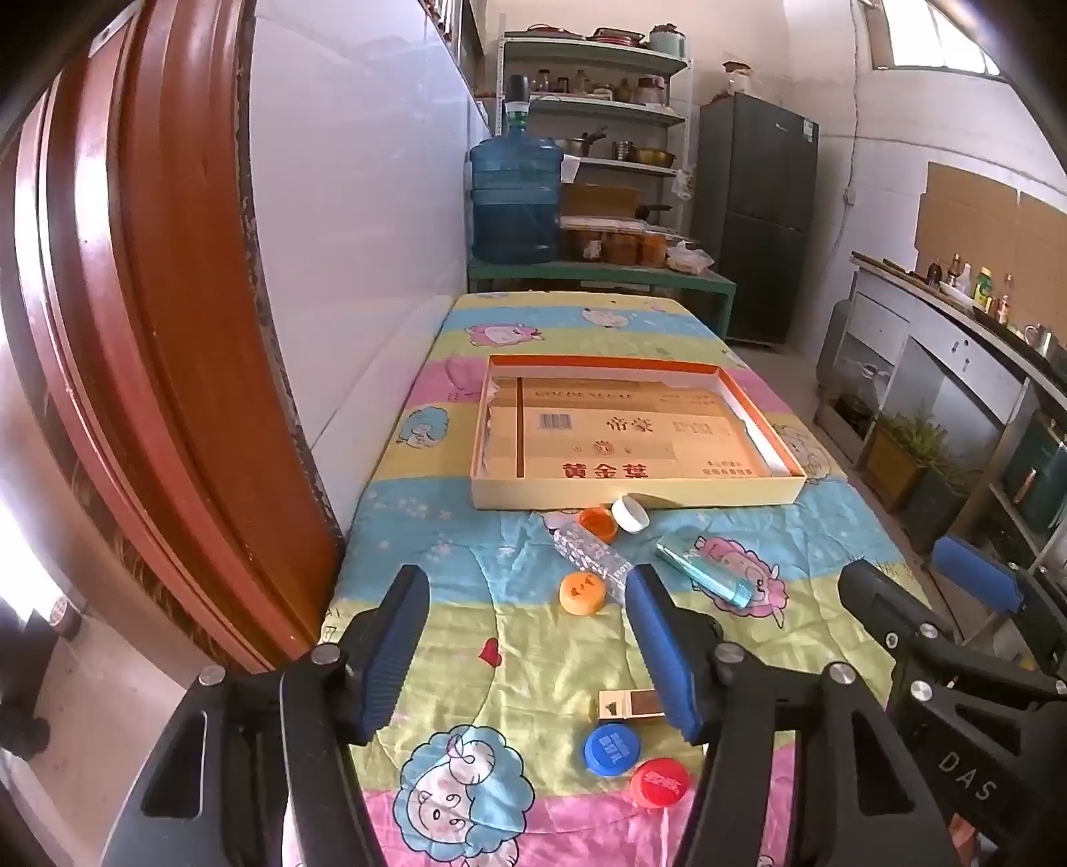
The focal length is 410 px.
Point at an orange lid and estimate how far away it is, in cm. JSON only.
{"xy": [582, 592], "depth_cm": 25.6}
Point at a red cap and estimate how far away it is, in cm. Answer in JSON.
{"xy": [659, 784], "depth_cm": 15.5}
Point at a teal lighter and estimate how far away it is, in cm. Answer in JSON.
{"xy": [704, 571], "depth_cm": 26.8}
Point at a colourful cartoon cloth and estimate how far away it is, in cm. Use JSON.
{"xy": [534, 641], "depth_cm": 23.9}
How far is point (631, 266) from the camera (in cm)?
110.5
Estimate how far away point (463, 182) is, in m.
0.881
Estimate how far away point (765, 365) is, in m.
1.930
